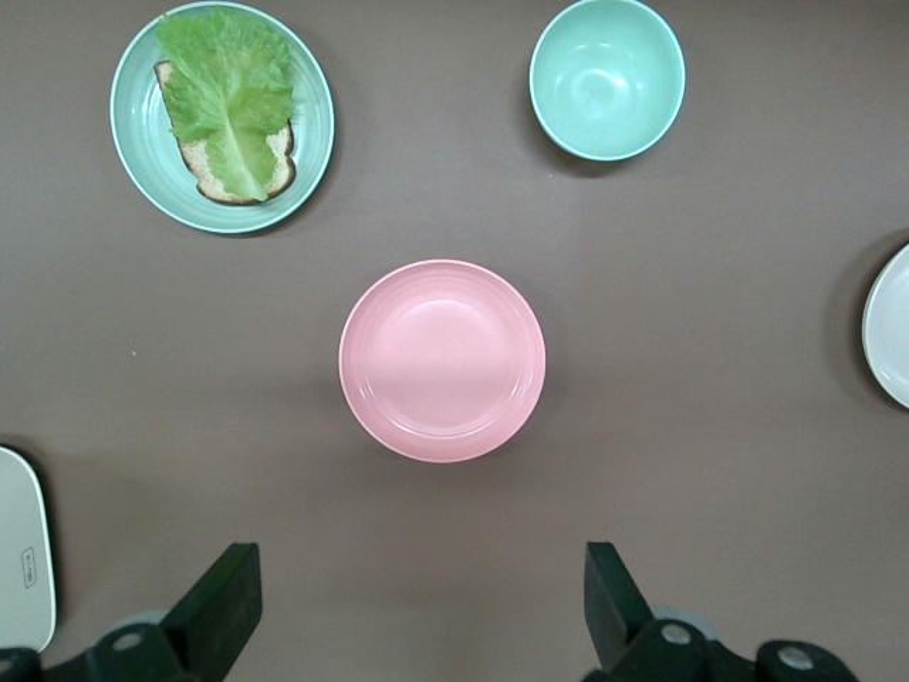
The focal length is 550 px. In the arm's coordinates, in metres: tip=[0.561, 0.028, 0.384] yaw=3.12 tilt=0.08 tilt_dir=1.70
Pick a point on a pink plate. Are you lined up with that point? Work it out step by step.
Pink plate: pixel (443, 354)
Spot straight below the gripper: (443, 342)
Error right in the picture ≈ 0.000 m
Error up in the picture ≈ -0.012 m
Picture right, in the arm's axes = (cos(yaw), sin(yaw)) = (cos(3.12), sin(3.12)) = (-1.000, 0.022)
Picture up, in the arm's axes = (-sin(yaw), cos(yaw)) = (-0.022, -1.000)
Move = error right × picture right + error up × picture up = 0.000 × (-1.000, 0.022) + (-0.012) × (-0.022, -1.000) = (0.000, 0.012) m
Goal = tip + move = (0.561, 0.028) + (0.000, 0.012) = (0.561, 0.040) m
Length of the move = √(0.000² + 0.012²) = 0.012 m
Lined up (within 0.02 m)? 0.012 < 0.02, so yes
